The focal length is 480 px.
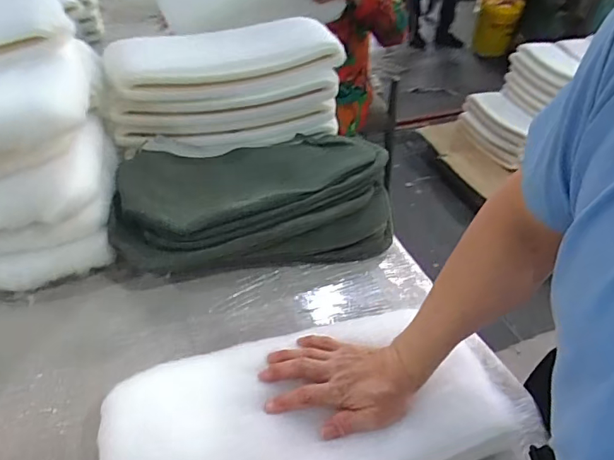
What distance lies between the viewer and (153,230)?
2.438 feet

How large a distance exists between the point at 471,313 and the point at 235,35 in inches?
30.88

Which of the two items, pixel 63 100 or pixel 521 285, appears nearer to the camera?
pixel 521 285

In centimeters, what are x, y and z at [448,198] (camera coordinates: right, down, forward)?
(65.4, -14.6, 221.6)

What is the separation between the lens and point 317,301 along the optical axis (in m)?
0.761

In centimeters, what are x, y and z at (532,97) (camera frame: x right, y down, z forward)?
(107.6, -63.3, 228.6)

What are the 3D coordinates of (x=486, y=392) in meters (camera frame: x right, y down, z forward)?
(0.219, 0.198, 0.585)

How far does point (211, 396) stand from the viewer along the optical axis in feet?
1.844

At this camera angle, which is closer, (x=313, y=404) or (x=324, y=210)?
(x=313, y=404)

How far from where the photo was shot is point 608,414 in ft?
1.000

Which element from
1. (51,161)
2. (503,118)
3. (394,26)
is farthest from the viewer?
(503,118)

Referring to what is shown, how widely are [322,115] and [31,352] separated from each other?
2.248ft

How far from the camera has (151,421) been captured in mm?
525

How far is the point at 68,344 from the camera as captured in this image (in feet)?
2.215

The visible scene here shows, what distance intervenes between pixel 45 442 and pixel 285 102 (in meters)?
0.711

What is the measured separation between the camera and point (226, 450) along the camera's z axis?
1.668 ft

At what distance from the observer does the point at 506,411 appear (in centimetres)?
57.3

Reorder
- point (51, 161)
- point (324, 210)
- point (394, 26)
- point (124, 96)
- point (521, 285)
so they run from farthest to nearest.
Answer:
point (394, 26) > point (124, 96) > point (324, 210) > point (51, 161) > point (521, 285)

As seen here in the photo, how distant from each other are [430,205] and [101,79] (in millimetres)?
1621

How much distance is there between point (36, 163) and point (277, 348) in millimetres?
432

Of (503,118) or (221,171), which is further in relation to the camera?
(503,118)

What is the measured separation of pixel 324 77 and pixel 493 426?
71.8 cm

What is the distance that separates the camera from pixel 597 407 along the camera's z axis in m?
0.318
